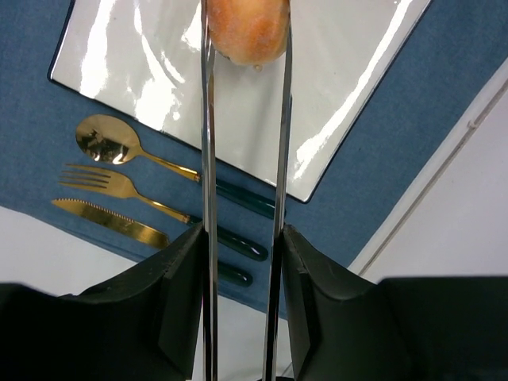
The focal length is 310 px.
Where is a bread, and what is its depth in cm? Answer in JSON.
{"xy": [248, 28], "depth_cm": 15.5}
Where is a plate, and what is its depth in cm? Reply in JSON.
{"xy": [128, 53], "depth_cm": 22.0}
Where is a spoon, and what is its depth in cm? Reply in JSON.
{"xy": [105, 136], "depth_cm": 24.8}
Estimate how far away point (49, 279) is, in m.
0.306
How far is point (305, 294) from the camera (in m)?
0.064
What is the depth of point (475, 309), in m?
0.032
